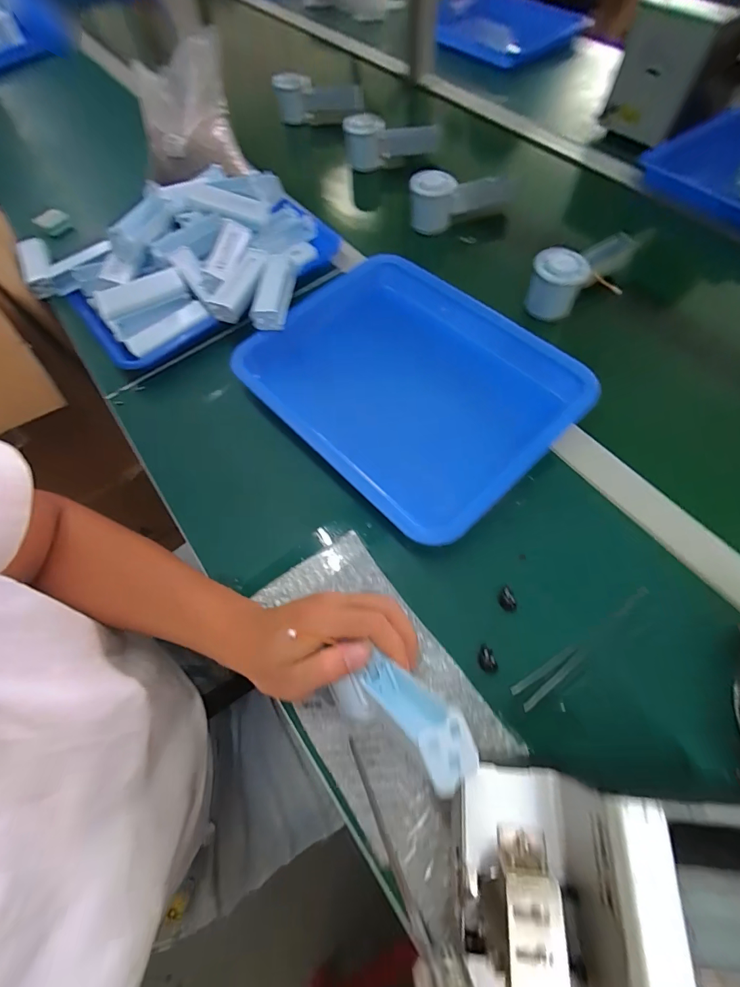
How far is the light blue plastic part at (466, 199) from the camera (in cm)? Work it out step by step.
Opposite edges: (409, 198), (510, 198)
Real size ≈ 14.4 cm
Size in pixels = 510 - 409 = 101 px
Focal length ≈ 410 px
Depth = focal length · real size / size in pixels = 410 · 14.4 / 101 = 58.5 cm
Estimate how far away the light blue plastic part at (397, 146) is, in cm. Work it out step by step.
Opposite edges: (344, 144), (440, 130)
Real size ≈ 15.8 cm
Size in pixels = √((440 - 344)² + (144 - 130)²) = 97 px
Depth = focal length · real size / size in pixels = 410 · 15.8 / 97 = 66.8 cm
